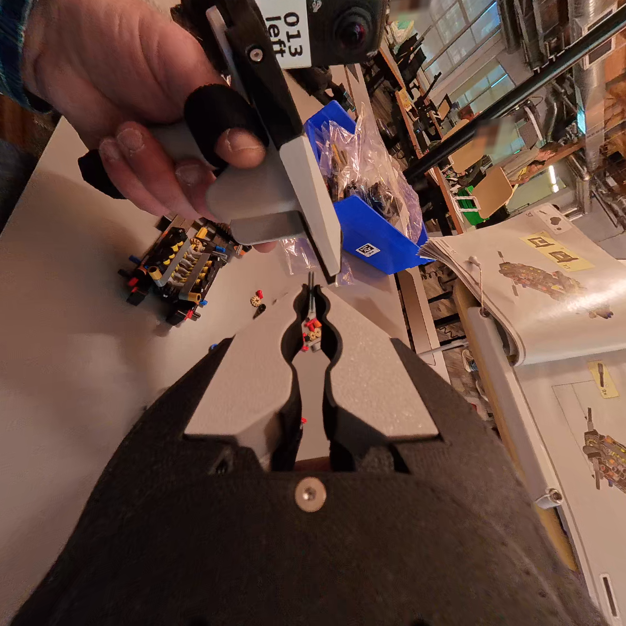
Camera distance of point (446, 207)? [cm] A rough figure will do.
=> Roughly 206 centimetres.
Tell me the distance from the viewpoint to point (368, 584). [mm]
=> Roughly 39 millimetres.
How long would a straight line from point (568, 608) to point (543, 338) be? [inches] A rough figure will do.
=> Roughly 13 inches.
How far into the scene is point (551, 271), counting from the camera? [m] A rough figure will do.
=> Roughly 0.34 metres.
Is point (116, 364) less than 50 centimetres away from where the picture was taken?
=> Yes.
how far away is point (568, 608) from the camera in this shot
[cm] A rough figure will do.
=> Roughly 4 centimetres.
